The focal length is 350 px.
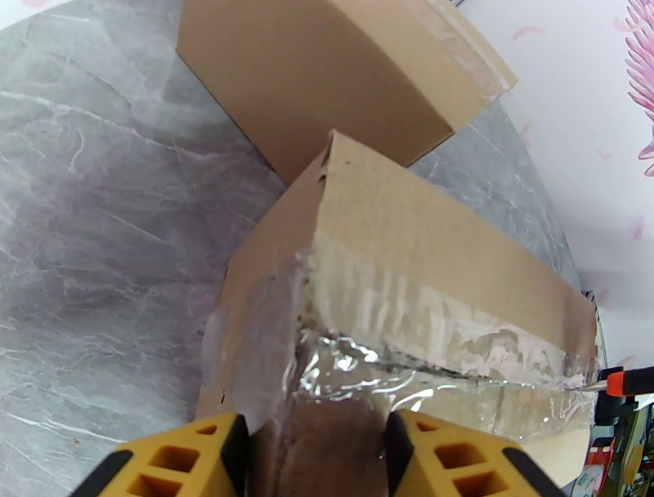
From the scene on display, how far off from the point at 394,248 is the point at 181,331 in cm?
17.2

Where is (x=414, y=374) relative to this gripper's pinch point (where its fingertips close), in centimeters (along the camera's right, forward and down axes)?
(2.6, 0.7, -1.2)

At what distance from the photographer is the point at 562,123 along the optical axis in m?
0.528

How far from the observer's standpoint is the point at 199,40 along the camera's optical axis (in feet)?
0.761

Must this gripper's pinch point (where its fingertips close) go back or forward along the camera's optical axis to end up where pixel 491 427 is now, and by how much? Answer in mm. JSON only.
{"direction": "forward", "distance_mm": 19}

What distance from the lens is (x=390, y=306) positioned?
0.326 feet

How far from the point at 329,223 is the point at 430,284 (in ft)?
0.130

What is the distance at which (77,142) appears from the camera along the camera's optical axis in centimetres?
20.9

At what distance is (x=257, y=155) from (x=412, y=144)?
153 millimetres

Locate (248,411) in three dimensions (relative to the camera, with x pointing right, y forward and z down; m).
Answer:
(-0.022, 0.098, 0.049)

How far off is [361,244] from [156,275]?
0.572ft

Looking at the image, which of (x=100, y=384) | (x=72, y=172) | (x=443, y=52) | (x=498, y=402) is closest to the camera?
(x=498, y=402)

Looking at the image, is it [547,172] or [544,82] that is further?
[547,172]

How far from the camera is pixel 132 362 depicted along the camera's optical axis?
196 mm

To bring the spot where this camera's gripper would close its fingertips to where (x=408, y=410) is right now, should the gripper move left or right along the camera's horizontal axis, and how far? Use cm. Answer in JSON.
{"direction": "right", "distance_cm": 2.2}

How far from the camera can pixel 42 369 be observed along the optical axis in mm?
161

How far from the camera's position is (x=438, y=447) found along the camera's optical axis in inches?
2.64

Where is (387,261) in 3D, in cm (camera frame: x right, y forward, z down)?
(2.0, 10.3, 0.2)

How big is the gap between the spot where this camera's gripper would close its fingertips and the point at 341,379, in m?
0.016

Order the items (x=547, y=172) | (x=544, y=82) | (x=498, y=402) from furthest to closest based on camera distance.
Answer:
(x=547, y=172) > (x=544, y=82) > (x=498, y=402)

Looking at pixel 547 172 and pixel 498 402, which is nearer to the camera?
pixel 498 402

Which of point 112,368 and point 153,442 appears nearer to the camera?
point 153,442

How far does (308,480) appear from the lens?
76 millimetres

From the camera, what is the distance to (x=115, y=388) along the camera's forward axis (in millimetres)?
185

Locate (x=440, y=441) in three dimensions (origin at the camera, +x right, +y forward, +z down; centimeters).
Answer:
(2.8, 6.9, 4.4)

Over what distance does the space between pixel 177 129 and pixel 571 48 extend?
0.718 m

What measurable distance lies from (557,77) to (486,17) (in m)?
0.205
